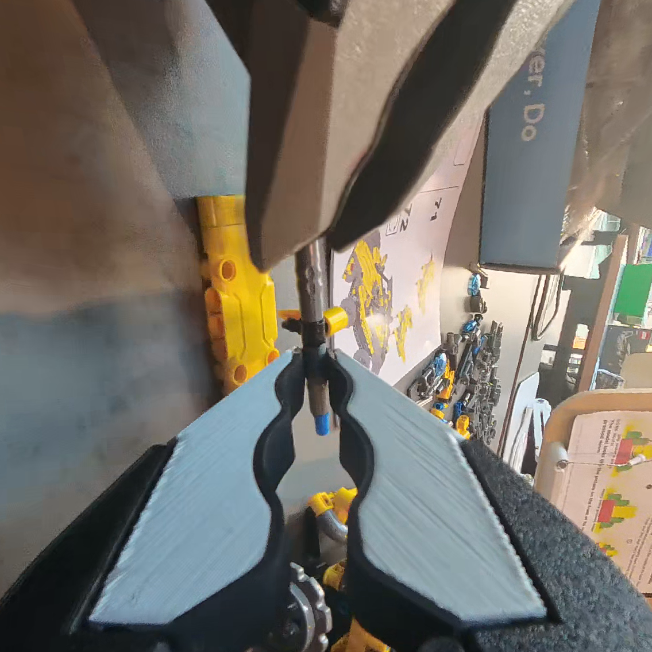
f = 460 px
Q: Is the gap between the camera and pixel (110,638) smaller than 2 cm?
A. Yes B. No
A: B
Q: How far would I have to move to get from pixel (502,120) to pixel (305,506) in a straight line?
A. 9 cm B. 46 cm C. 16 cm D. 27 cm
A: D
Q: Between pixel (65,158) and pixel (443,5), which is nearer the lens?
A. pixel (443,5) B. pixel (65,158)
A: A
Q: Which object has the greater depth, pixel (441,568) or pixel (502,120)?
A. pixel (502,120) B. pixel (441,568)
A: A
Q: Pixel (305,506) — depth?
A. 44 cm B. 20 cm
A: B
